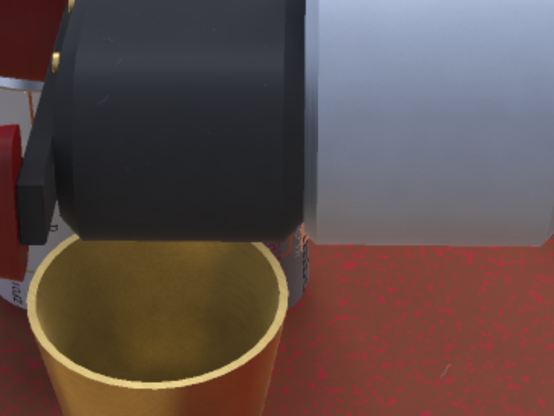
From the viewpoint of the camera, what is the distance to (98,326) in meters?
0.717

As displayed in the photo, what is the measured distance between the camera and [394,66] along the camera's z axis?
0.430 metres

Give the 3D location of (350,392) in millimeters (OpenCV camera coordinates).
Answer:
(29, 72, 748)

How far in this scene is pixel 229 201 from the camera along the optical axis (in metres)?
0.430

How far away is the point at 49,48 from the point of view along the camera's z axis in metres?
0.503

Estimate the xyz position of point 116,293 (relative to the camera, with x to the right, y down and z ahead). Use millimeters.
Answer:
(-60, 32, 716)

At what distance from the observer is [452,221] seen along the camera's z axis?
1.456 feet

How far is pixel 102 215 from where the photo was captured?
433 mm

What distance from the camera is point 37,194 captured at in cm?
41.3

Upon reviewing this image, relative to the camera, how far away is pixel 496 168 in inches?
17.03

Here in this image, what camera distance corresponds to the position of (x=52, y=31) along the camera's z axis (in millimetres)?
501
